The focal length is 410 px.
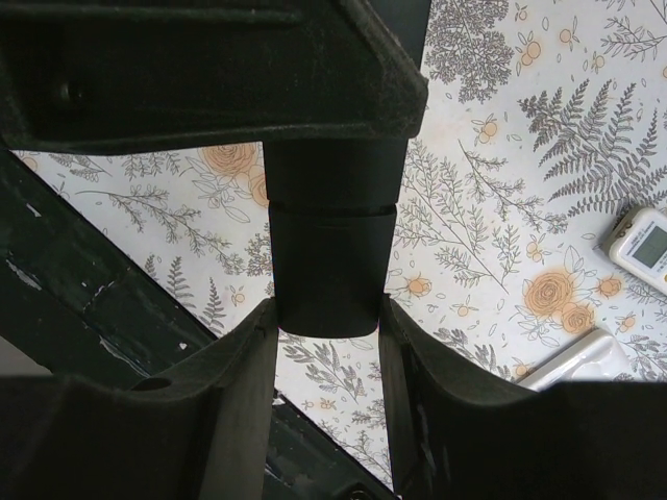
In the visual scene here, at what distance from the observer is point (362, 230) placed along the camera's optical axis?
126mm

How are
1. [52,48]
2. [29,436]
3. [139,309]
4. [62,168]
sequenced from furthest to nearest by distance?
[139,309], [62,168], [52,48], [29,436]

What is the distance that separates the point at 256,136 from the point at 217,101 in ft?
0.034

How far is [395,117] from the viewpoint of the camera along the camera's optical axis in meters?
0.091

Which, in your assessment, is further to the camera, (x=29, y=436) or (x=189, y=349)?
(x=189, y=349)

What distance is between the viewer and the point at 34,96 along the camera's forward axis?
70 mm

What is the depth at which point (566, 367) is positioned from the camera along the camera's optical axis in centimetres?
35.8

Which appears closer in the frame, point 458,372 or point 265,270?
point 458,372

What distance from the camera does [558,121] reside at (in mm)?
306

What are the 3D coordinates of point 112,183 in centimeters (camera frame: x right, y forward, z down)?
(-15.9, 29.2, -5.1)

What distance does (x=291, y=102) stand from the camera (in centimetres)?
8.7

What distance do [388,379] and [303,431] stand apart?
0.290 meters

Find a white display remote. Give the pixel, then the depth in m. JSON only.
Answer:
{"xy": [645, 245], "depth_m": 0.321}

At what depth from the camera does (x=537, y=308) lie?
356mm

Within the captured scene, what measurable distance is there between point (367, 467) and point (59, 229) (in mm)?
340

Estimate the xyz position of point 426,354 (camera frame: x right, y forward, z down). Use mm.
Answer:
(21, 92, 23)

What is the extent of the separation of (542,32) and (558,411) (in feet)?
1.075

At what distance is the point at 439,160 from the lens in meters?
0.308
